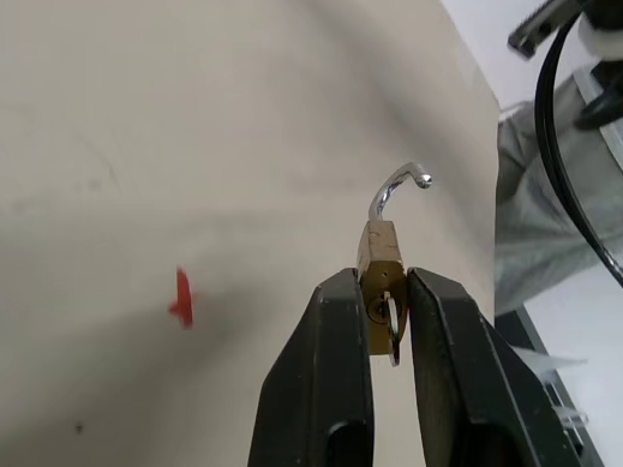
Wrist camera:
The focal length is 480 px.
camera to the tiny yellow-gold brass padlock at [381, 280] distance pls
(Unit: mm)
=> Looks like 97 mm.
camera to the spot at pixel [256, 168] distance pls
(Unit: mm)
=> Looks like 200 mm.
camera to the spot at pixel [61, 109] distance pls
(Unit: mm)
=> Looks like 148 mm.
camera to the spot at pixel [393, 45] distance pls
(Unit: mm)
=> Looks like 373 mm.
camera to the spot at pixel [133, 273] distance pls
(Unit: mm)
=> Looks like 144 mm.
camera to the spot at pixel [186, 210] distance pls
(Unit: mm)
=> Looks like 166 mm.
